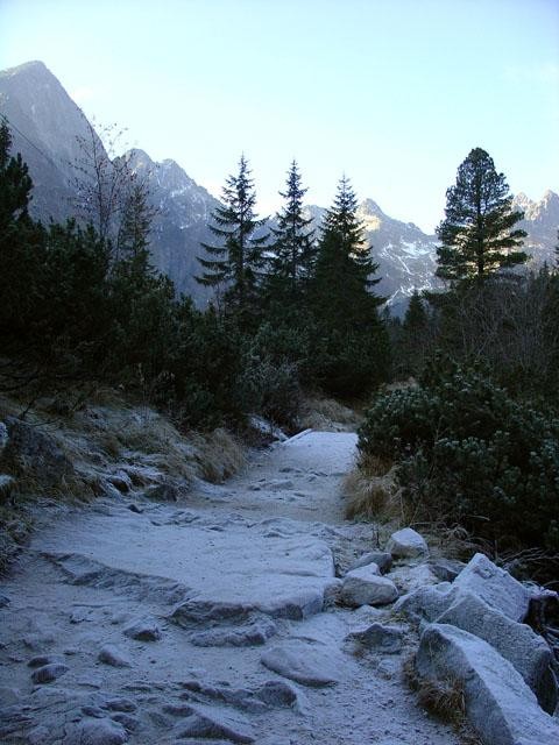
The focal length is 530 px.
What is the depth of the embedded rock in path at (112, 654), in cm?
221.2
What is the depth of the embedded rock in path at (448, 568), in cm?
357.0
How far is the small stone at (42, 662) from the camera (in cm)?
215.8
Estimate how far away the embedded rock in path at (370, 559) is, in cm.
371.1
